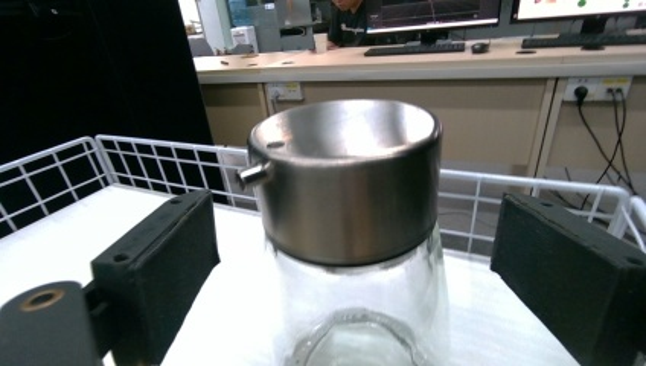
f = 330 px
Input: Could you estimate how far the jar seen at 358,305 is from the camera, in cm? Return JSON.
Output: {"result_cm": 8.5}
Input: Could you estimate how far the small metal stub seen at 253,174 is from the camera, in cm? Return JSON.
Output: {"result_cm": 7.6}
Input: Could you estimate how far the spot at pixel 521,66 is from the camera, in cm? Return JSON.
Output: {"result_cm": 111.7}
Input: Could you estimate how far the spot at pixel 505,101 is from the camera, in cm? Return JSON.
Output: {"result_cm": 121.2}
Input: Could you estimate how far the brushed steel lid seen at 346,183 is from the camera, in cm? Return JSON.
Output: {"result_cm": 7.1}
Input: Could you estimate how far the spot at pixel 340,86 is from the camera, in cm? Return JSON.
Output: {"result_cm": 144.2}
